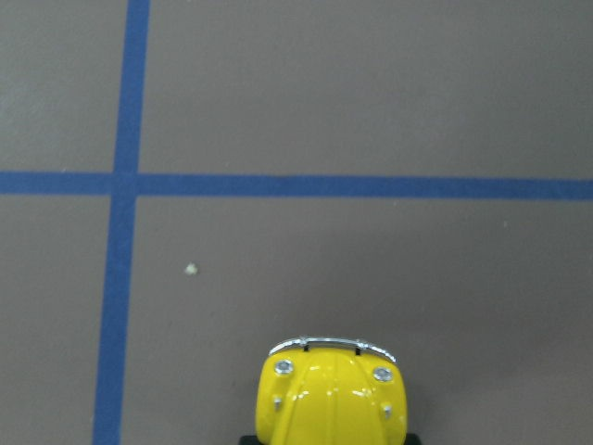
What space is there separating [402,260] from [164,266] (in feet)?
0.33

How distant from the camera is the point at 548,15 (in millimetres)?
219

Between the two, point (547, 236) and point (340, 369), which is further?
point (547, 236)

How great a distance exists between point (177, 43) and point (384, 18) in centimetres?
10.0

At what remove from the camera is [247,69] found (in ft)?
0.65

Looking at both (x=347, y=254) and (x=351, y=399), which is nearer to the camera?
(x=351, y=399)

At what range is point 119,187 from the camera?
182 millimetres

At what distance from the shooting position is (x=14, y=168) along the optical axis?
180mm

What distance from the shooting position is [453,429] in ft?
0.56

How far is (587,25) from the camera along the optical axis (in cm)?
22.0

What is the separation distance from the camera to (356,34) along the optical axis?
20.7 cm

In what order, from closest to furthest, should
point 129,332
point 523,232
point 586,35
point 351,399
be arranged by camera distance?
point 351,399
point 129,332
point 523,232
point 586,35

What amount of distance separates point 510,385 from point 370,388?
0.08 m

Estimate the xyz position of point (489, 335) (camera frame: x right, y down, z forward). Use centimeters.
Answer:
(8.1, 4.6, 18.0)

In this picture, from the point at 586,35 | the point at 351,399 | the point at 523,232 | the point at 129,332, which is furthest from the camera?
the point at 586,35

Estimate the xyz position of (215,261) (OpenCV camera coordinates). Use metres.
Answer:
(-0.033, 0.015, 0.178)

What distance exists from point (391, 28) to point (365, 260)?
0.12 m

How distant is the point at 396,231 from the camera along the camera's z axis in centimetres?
18.7

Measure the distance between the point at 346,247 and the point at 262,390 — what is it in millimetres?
73

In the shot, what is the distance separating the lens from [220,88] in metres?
0.20

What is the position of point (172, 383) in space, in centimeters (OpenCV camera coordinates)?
(-4.8, 6.1, 16.6)
